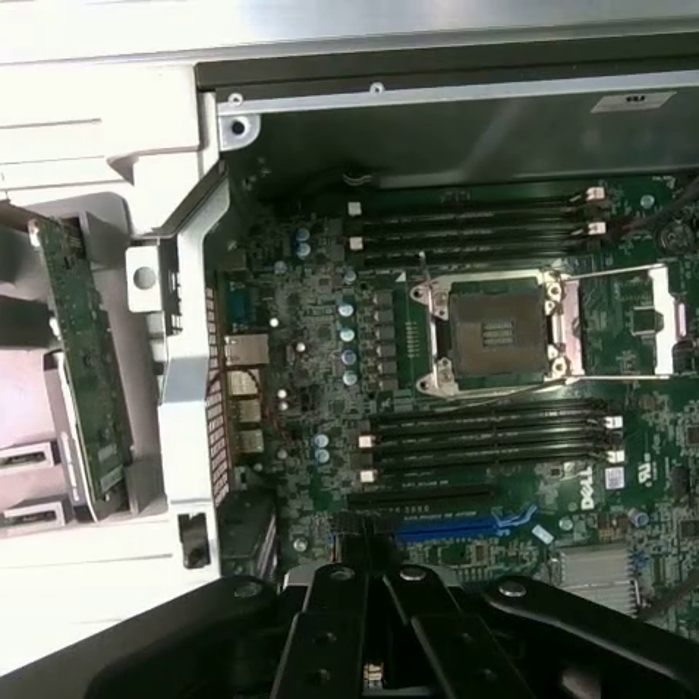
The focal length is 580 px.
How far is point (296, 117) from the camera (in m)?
0.214
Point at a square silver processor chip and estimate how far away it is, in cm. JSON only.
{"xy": [500, 328], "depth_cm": 35.2}
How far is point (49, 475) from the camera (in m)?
0.360
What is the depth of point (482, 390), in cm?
35.3
